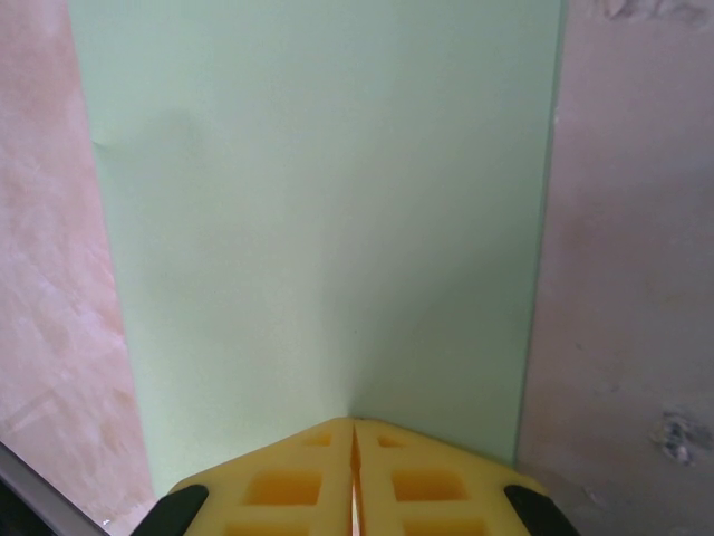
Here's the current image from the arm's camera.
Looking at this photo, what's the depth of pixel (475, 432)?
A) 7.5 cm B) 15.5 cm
A
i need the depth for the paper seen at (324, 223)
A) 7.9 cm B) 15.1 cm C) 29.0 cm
A
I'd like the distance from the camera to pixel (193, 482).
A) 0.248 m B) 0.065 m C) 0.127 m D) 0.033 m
B
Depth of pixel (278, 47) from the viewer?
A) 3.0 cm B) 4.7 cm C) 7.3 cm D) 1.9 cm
C
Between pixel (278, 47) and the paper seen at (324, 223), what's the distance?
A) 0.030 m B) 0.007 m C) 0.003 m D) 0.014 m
A
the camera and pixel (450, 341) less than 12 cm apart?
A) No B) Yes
B
